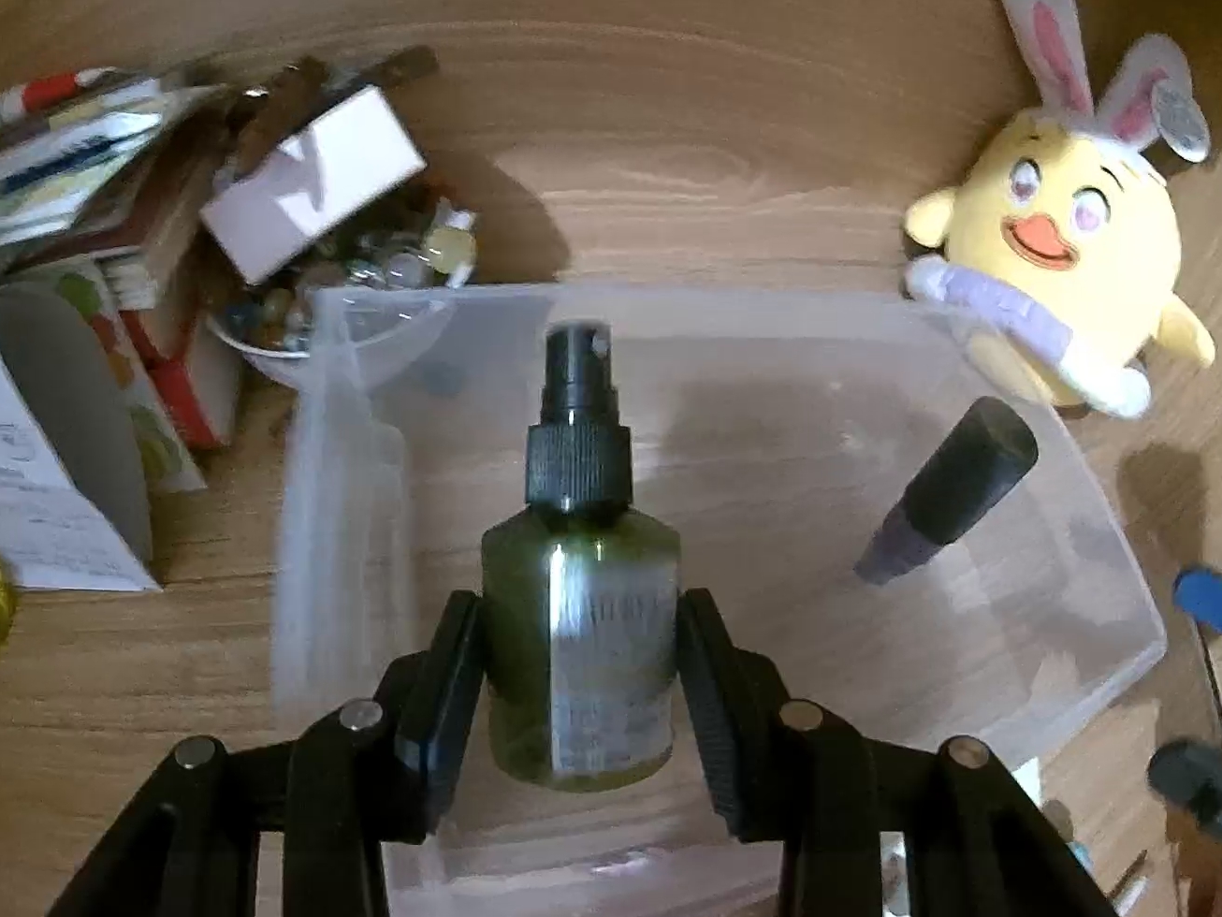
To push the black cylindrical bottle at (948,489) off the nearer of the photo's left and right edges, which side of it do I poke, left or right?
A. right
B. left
B.
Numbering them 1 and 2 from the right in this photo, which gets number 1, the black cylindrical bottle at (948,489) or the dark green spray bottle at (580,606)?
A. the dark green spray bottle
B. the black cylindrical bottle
B.
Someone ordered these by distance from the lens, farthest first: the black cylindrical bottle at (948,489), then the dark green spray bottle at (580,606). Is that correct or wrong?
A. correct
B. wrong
A.
